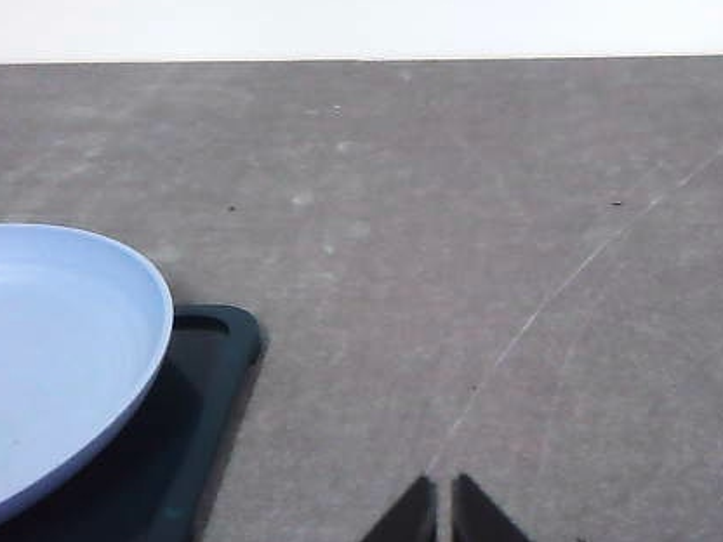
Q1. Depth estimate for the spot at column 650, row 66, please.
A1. 67.3cm

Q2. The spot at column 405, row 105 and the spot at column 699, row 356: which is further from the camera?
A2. the spot at column 405, row 105

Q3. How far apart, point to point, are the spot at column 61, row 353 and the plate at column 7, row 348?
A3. 2.5cm

